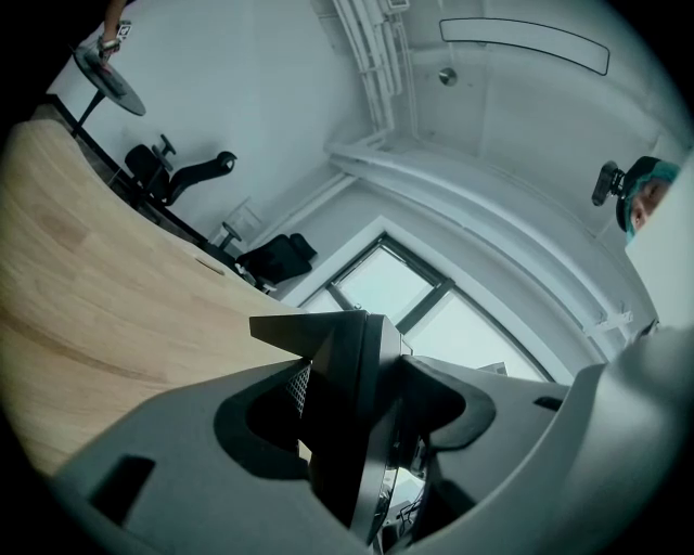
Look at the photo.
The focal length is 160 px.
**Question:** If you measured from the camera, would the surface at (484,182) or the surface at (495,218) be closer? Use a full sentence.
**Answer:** Looking at the surface at (484,182) and the surface at (495,218), what sits nearer the lens is the surface at (495,218).

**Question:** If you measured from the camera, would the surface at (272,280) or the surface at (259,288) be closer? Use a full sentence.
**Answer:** Looking at the surface at (272,280) and the surface at (259,288), what sits nearer the lens is the surface at (259,288).

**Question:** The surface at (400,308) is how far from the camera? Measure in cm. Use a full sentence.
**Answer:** From the viewpoint of this photo, the surface at (400,308) is 154 cm away.

